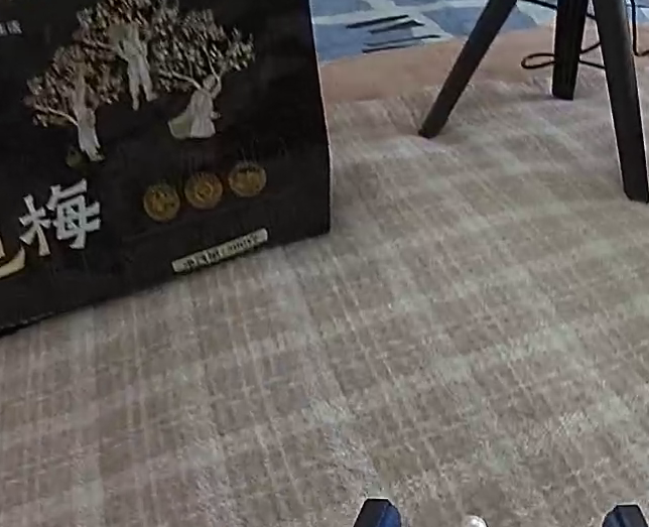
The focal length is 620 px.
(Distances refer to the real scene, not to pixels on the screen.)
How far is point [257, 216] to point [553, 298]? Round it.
14 cm
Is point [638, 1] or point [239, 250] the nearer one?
point [239, 250]
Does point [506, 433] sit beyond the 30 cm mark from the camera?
no
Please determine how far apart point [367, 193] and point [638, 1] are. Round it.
60 cm
